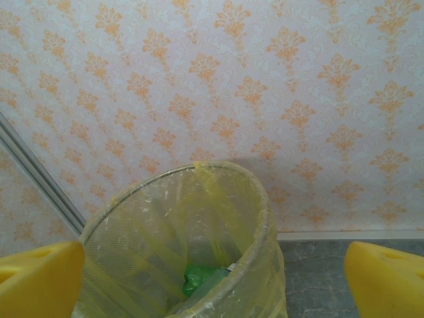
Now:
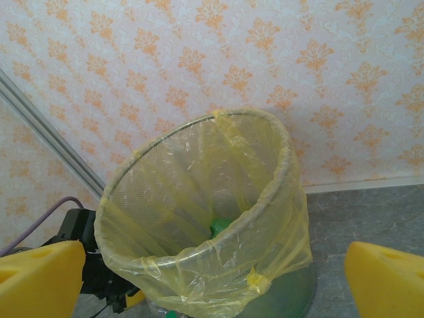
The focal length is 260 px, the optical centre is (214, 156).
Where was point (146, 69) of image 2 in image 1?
[136, 109]
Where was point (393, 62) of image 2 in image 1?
[368, 127]
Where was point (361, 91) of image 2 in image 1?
[339, 149]
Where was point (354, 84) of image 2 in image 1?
[333, 142]
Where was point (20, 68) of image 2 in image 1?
[7, 95]
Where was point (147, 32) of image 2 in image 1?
[141, 76]
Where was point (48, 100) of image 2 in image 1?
[31, 127]
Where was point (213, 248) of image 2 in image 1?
[194, 317]
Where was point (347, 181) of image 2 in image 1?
[324, 230]
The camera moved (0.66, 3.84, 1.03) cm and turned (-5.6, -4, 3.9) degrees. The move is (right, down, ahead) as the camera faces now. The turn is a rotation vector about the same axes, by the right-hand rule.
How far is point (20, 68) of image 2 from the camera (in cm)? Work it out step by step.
Match in image 1: (7, 95)
Lens distortion: small
With the camera's turn undone = (7, 95) rotated by (5.6, 4, -3.9) degrees = (26, 85)
Parallax in y = 85 - 68 = 17 px
Pixels from centre = 85 - 156 = -71 px
Depth = (focal length × move down - pixels from centre × move ahead) / parallax = (260 × 3.84 - (-71) × 1.03) / 17 = (998.4 - (-73.13)) / 17 = 1071.53 / 17 = 63.0 cm
